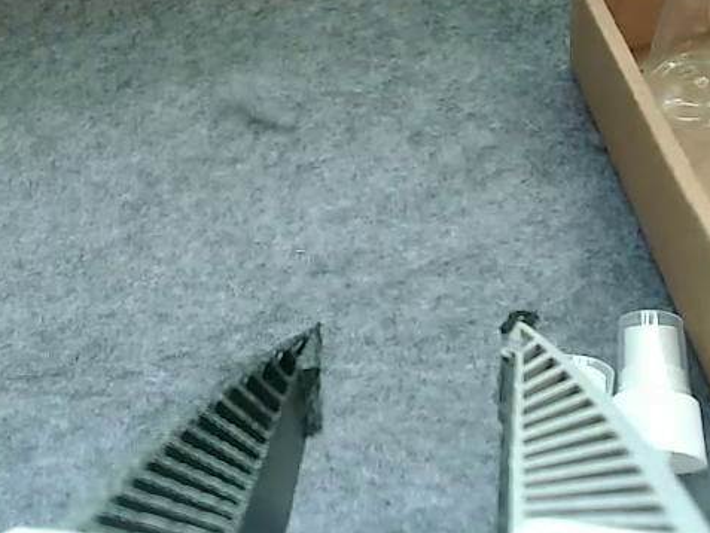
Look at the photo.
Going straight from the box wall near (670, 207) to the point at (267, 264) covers 13.1 cm.
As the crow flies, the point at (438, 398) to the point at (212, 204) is 11.5 cm.
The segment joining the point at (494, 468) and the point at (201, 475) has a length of 12.2 cm.
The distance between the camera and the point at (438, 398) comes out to 20.7 cm.
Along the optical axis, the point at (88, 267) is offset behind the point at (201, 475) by 16.1 cm.
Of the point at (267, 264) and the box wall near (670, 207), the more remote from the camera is the point at (267, 264).
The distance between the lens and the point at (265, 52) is 29.3 cm.
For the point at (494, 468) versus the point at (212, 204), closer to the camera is the point at (494, 468).
